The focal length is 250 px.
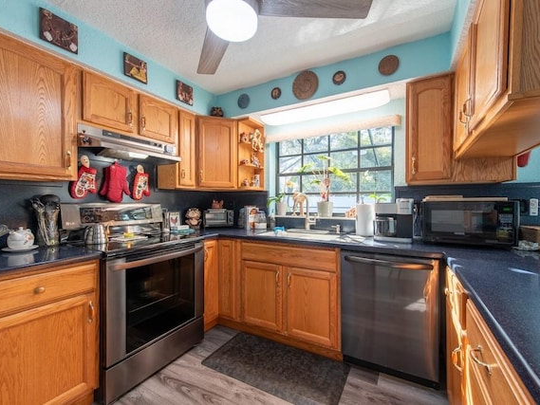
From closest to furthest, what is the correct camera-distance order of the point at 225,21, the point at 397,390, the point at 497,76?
the point at 497,76 < the point at 225,21 < the point at 397,390

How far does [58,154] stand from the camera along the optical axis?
168cm

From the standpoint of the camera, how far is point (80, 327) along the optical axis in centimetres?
146

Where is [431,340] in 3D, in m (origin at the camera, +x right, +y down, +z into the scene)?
(1.01, 0.86, 1.49)

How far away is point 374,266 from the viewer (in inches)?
65.4

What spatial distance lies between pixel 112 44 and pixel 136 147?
0.83 meters

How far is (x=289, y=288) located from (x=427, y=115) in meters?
1.71

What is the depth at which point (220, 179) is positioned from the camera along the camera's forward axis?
2738mm

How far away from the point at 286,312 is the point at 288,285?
23 cm

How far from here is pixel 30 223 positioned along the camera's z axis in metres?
1.80

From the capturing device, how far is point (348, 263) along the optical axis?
5.77 ft

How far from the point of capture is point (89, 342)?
1490 mm

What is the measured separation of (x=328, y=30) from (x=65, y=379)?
2.73 m

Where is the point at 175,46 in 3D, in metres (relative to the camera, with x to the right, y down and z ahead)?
(-0.77, -1.28, 2.08)

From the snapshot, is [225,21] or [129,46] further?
[129,46]

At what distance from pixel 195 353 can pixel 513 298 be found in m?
2.06

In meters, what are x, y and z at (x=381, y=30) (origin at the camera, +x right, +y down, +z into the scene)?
(0.82, -1.26, 1.77)

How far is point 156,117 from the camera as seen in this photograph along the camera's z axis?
227cm

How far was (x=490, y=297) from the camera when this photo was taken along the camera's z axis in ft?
2.57

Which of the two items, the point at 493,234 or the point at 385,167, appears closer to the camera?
the point at 493,234

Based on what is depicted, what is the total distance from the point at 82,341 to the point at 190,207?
1.64 meters

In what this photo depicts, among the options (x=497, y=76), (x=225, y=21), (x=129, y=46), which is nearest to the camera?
(x=497, y=76)

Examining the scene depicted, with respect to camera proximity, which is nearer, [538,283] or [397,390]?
[538,283]
